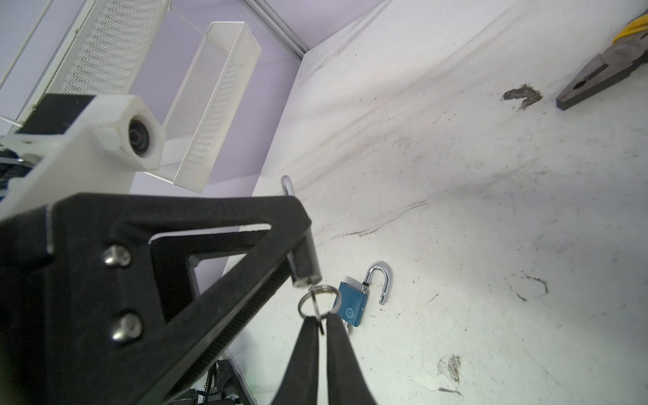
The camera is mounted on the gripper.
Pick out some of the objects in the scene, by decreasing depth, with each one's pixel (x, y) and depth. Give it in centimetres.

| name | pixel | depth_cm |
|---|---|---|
| white mesh basket | [196, 125] | 51.6 |
| blue padlock | [353, 300] | 26.5 |

